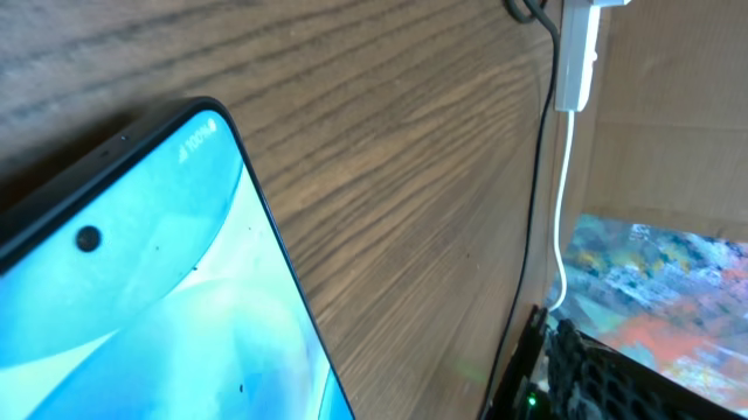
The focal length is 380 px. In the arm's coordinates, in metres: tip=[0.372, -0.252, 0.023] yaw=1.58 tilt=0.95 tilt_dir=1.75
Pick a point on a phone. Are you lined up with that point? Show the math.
Phone: at (159, 327)
Where the gripper would land, going straight down: (297, 309)
Gap right in the picture ≈ -0.039 m
Gap up in the picture ≈ 0.017 m (measured parallel to the ground, though from here the point appears below the landing spot)
Picture right, in the arm's axes = (cos(yaw), sin(yaw)) = (cos(1.58), sin(1.58)) = (-0.009, 1.000)
Picture up, in the arm's axes = (-sin(yaw), cos(yaw)) = (-1.000, -0.009)
Move = gap right · picture right + gap up · picture up = -0.039 · (-0.009, 1.000) + 0.017 · (-1.000, -0.009) = (-0.017, -0.039) m
Goal = tip + move = (0.372, -0.252) + (-0.017, -0.039) = (0.355, -0.291) m
Distance to move = √((-0.017)² + (-0.039)²) = 0.043 m
Lined up (within 0.02 m)? 0.043 ≥ 0.02, so no
